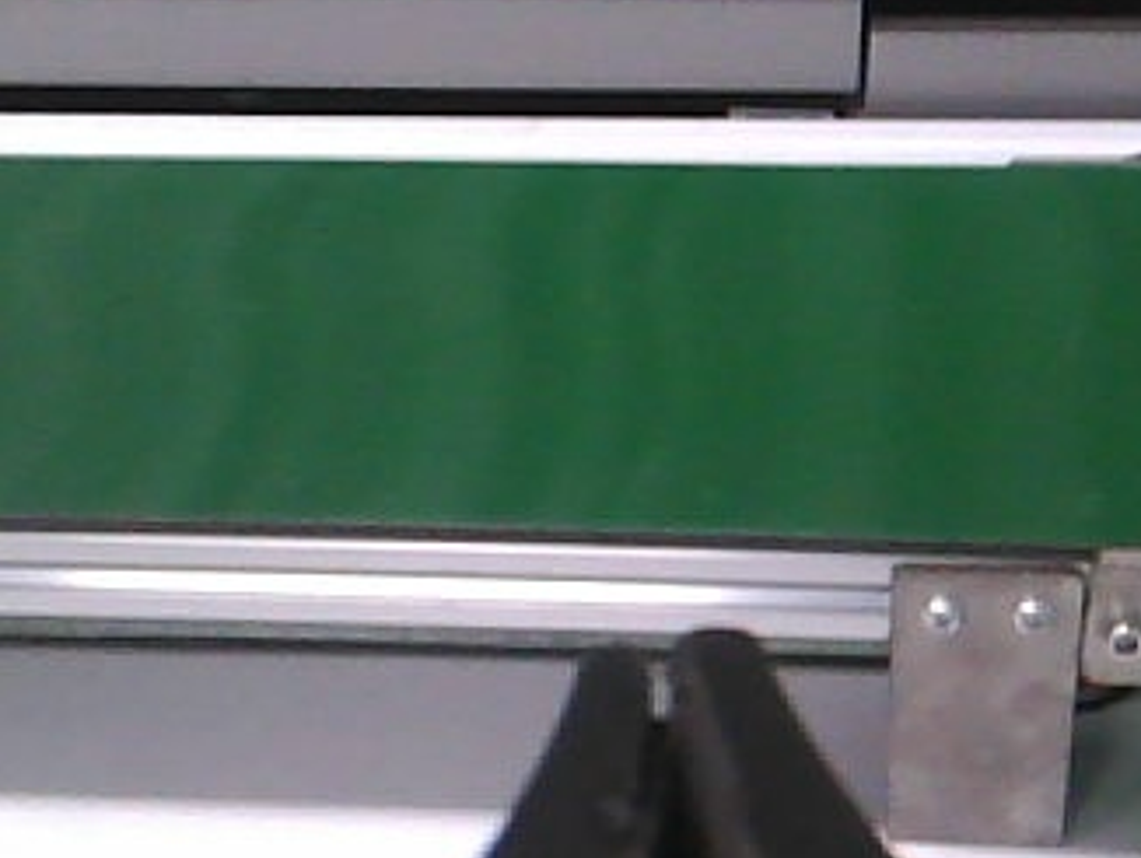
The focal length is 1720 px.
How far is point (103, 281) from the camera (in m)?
0.394
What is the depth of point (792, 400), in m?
0.346
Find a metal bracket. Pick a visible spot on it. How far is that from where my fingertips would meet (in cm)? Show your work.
Where the fingertips would meet: at (697, 772), depth: about 11.7 cm
Metal bracket: at (988, 639), depth: about 30.8 cm
Ahead = object depth - fingertip depth = 30.8 - 11.7 = 19.1 cm
Right of the fingertips: about 5.7 cm
Down from the fingertips: about 2.9 cm
Straight-line distance = sqrt(ahead^2 + right^2 + down^2) = sqrt(19.1^2 + 5.7^2 + 2.9^2) = 20.1 cm
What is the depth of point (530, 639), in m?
0.323
